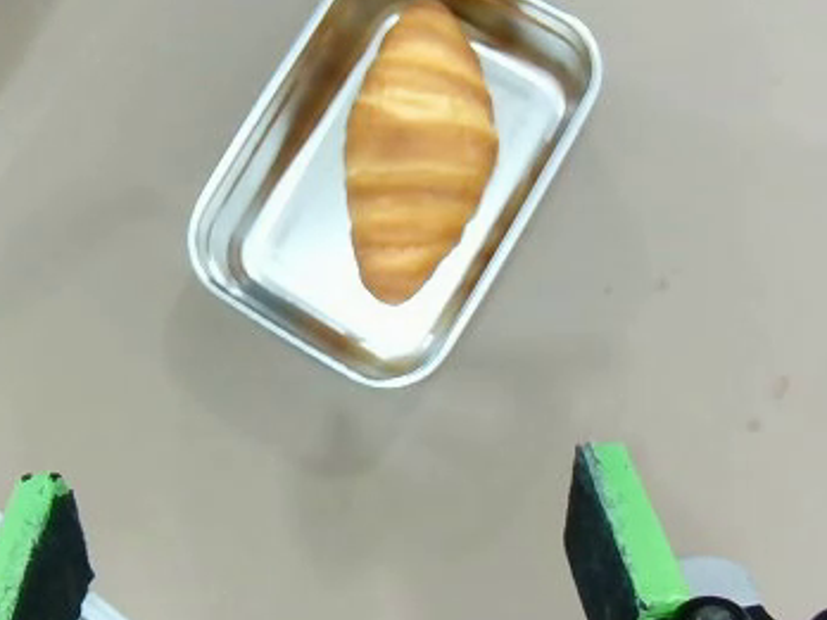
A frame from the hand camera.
**Question:** How long is the golden bread roll at (x=421, y=141) please in inches?
**Answer:** Based on the photo, the length of the golden bread roll at (x=421, y=141) is estimated at 5.4 inches.

**Question:** Before I pick it up, is the golden bread roll at (x=421, y=141) wider than 2 inches? Return a boolean.
**Answer:** True

